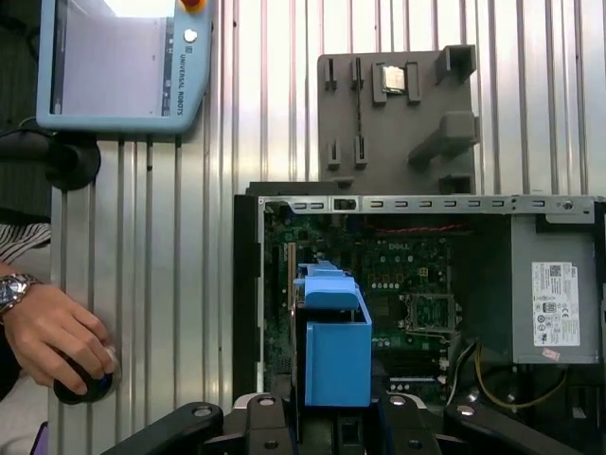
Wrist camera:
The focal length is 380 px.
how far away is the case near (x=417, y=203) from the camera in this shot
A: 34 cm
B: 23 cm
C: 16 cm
A
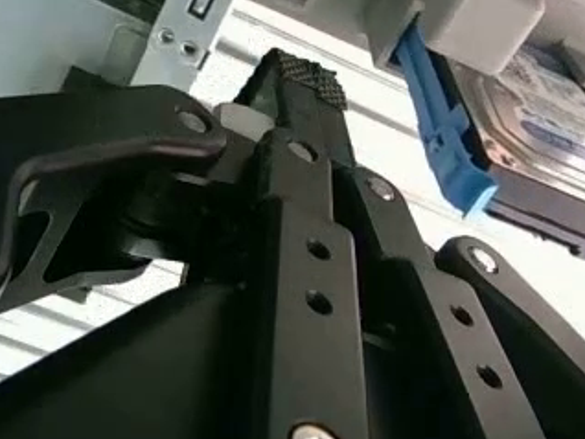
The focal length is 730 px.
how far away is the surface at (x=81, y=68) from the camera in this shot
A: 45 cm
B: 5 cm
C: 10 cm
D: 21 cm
D
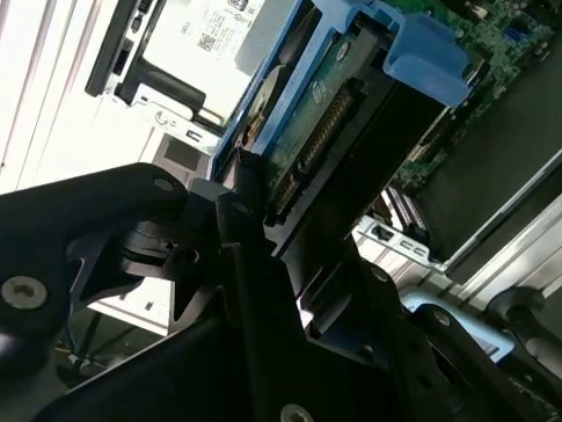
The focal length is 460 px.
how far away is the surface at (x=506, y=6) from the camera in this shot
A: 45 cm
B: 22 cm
A
